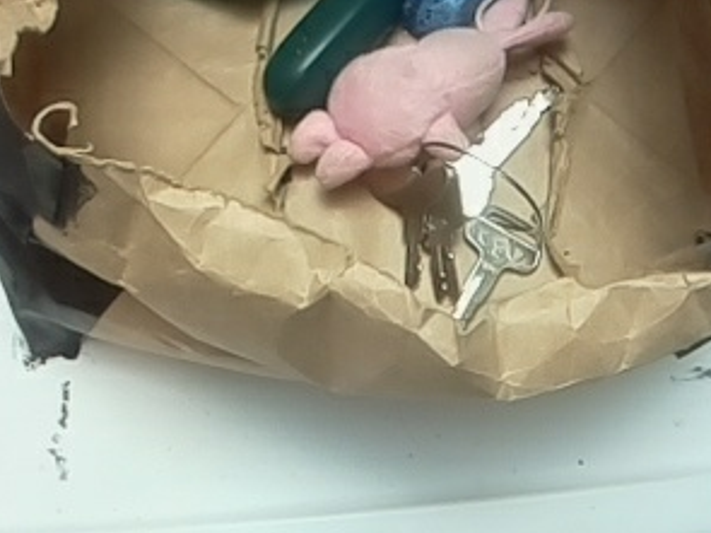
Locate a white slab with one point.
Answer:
(316, 481)

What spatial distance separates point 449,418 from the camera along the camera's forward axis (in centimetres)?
28.4

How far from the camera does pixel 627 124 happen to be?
0.302 meters

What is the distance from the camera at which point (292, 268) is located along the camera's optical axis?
18.5 centimetres

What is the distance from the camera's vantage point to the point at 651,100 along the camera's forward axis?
0.302 metres

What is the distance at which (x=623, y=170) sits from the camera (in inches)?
11.79

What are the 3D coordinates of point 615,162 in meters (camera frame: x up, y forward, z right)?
(0.038, 0.300, 0.095)

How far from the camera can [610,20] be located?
308 millimetres

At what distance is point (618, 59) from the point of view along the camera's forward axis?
30.6 cm

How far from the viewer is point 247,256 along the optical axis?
0.606 ft
